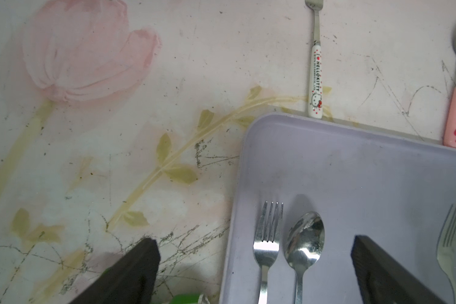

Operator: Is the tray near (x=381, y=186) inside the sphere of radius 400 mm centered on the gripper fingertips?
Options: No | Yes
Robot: Yes
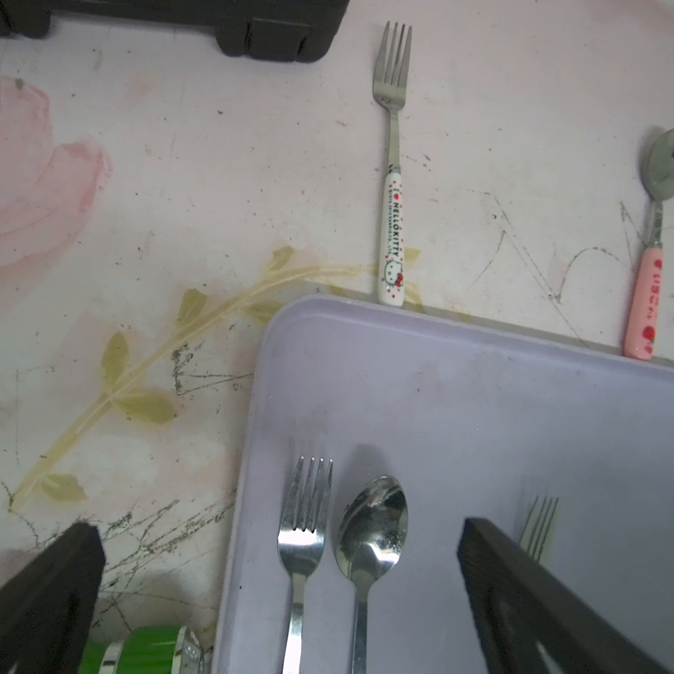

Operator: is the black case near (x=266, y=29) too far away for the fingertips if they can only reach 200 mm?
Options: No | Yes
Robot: Yes
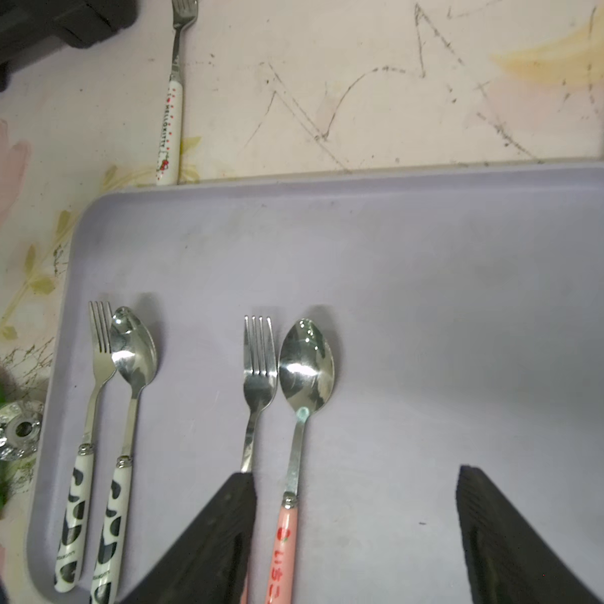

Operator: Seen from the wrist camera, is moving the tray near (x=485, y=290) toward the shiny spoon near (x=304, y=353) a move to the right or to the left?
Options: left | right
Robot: left
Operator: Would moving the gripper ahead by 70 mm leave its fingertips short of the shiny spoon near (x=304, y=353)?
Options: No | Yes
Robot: Yes
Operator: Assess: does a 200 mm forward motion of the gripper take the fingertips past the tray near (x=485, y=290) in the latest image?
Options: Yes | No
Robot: Yes
